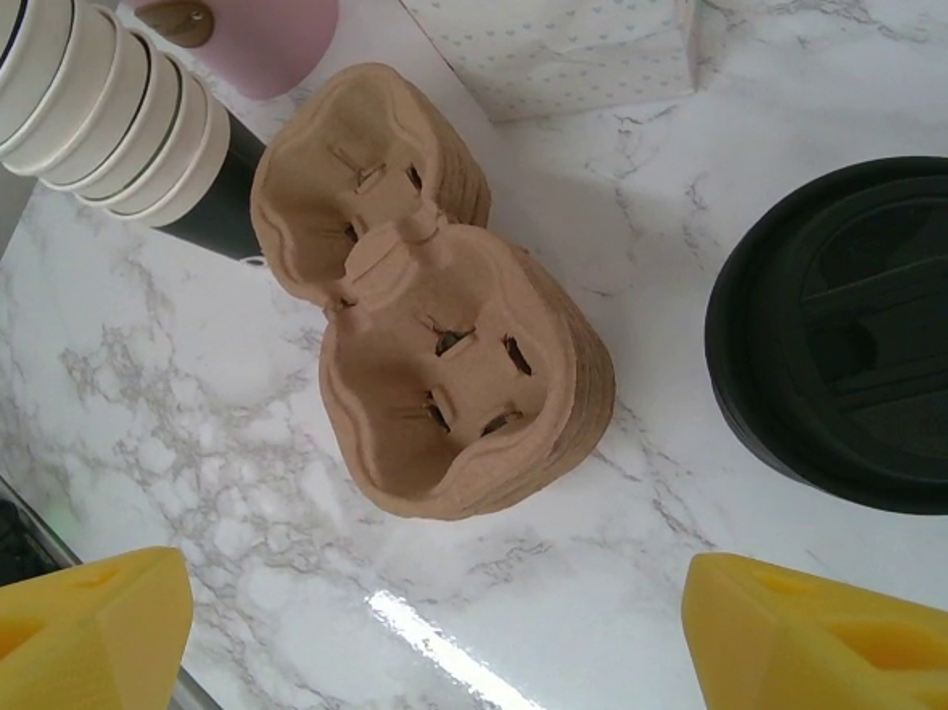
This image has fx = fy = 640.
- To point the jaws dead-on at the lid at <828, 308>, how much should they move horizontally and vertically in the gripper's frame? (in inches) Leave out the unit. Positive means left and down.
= (-3.6, -0.6)
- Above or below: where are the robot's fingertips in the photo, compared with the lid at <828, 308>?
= Below.
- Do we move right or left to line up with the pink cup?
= left
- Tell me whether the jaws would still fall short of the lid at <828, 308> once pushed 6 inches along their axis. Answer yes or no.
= No.
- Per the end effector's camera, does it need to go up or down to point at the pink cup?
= up
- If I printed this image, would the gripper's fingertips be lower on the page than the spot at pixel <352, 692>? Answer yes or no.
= No.
